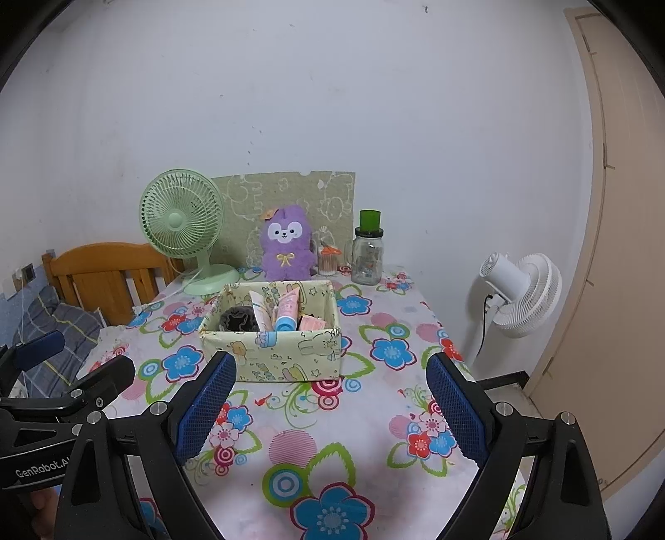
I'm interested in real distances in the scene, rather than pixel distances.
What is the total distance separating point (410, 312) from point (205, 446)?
46.9cm

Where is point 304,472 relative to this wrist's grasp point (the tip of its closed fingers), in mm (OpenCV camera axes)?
(-31, 178, 104)

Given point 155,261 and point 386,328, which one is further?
point 155,261

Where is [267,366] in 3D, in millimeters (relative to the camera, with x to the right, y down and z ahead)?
(-88, 114, 338)

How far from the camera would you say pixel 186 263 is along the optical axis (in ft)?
2.52

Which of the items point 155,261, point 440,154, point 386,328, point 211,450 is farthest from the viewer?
point 155,261

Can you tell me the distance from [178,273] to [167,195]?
0.36 metres

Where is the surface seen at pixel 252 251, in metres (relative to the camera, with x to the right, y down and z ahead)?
(-0.242, -0.102, 0.762)

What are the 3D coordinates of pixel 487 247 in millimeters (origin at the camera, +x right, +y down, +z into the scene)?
(550, -132, 771)

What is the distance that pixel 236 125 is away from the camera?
592 mm

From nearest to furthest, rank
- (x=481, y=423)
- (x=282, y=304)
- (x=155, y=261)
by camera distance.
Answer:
(x=481, y=423) < (x=282, y=304) < (x=155, y=261)

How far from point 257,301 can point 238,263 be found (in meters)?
0.43

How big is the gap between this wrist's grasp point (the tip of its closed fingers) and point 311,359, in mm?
223

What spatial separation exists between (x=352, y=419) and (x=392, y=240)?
0.58 meters

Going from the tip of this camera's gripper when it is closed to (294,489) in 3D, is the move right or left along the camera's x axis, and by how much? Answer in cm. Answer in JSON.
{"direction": "left", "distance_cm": 4.0}

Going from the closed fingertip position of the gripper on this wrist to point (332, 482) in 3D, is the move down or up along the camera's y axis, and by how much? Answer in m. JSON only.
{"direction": "down", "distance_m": 0.182}

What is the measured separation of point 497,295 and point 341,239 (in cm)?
52.4

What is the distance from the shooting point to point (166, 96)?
1.681ft

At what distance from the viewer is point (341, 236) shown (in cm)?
75.2

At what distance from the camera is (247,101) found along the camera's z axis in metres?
0.56

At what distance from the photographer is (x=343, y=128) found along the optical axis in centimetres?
61.4

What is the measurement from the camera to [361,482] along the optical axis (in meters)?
0.22

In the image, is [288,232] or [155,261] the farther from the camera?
[155,261]

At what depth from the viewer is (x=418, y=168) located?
0.67 meters

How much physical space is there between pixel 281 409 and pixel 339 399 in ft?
0.27

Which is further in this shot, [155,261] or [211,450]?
[155,261]

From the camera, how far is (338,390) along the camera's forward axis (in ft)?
1.16
